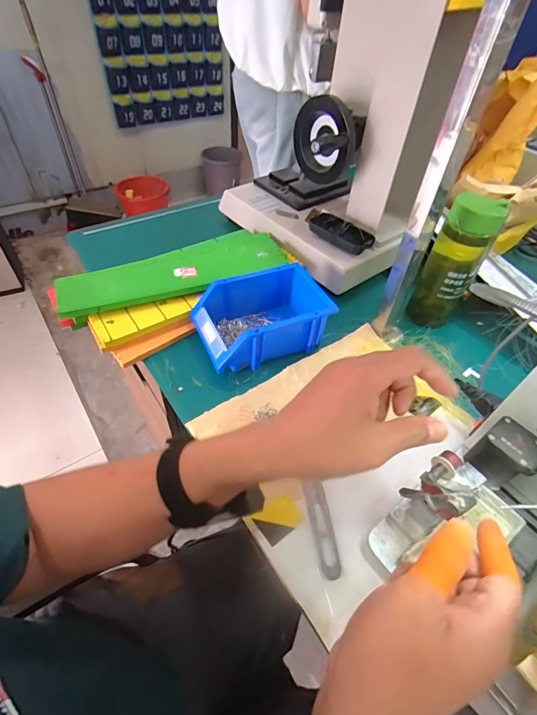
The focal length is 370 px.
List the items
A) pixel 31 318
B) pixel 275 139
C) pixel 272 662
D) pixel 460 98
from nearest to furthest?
pixel 460 98 < pixel 272 662 < pixel 275 139 < pixel 31 318

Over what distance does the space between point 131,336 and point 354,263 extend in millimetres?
364

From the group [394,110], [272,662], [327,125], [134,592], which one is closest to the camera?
[272,662]

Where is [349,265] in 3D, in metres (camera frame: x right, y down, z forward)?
(0.130, -0.148, 0.588)

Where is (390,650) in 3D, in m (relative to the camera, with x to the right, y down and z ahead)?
(0.064, 0.155, 0.193)

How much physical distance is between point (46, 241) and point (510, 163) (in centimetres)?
262.7

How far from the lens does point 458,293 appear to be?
554 mm

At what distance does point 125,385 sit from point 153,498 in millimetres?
1302

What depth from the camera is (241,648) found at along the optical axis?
16.79 inches

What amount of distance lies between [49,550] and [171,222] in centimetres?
73.9

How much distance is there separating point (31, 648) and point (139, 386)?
136.6 centimetres

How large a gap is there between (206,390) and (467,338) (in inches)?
16.38

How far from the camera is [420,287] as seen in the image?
598 mm

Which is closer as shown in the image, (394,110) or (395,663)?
(395,663)

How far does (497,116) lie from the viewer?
669mm

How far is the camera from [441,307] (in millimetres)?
581

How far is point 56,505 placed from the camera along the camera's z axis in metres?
0.303

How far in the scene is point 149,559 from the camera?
0.539 metres

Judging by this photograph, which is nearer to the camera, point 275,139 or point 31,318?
point 275,139

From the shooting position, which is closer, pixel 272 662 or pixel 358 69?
pixel 272 662

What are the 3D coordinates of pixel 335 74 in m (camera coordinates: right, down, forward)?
(0.109, -0.462, 0.596)

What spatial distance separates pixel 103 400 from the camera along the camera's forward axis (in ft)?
4.536

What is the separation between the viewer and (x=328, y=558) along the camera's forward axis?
0.361m
